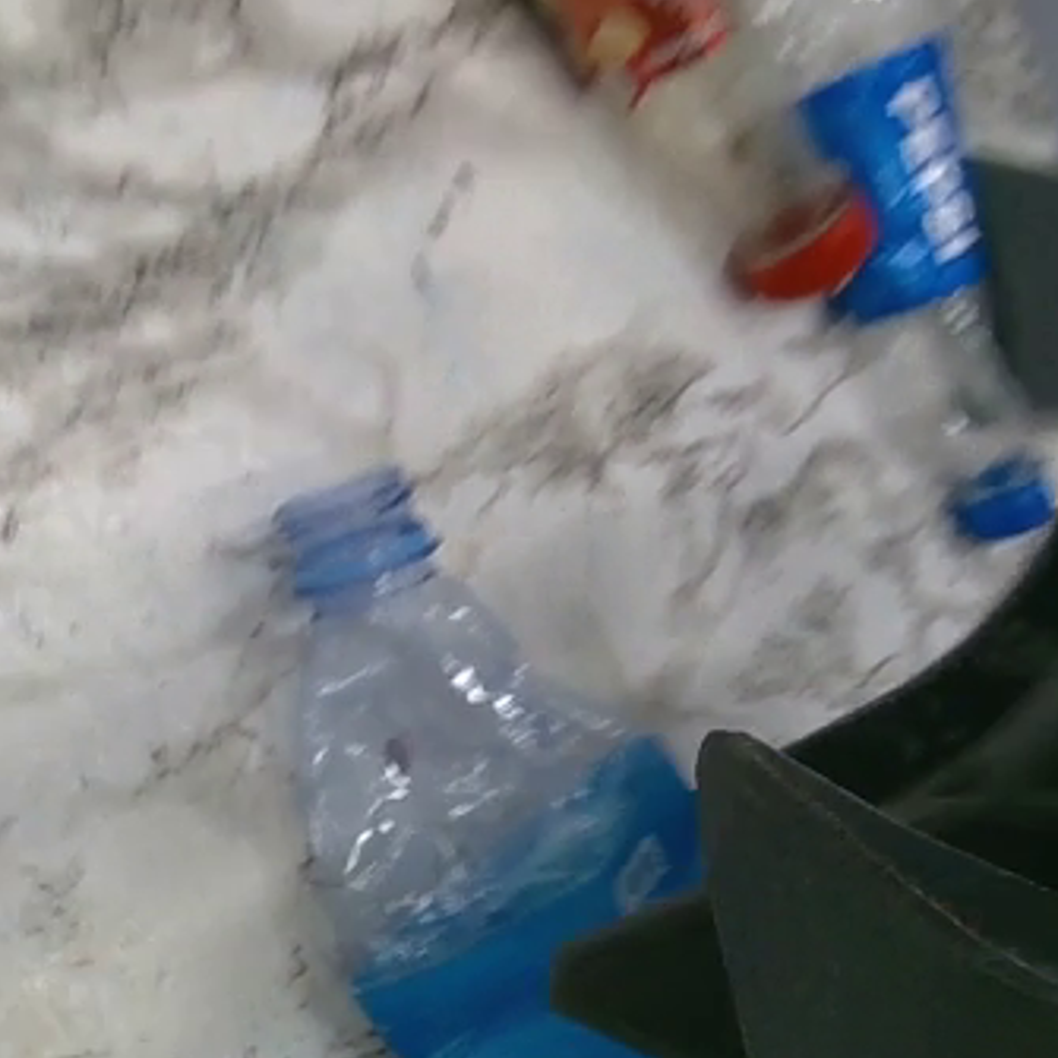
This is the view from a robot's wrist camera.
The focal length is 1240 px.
Is a rightward sweep from the image centre the one that risks meeting the red cap near (819, 241)? yes
If I poke the left side of the red cap near (819, 241), as seen in the image, does it move closer to the blue-labelled bottle near (494, 816)? no
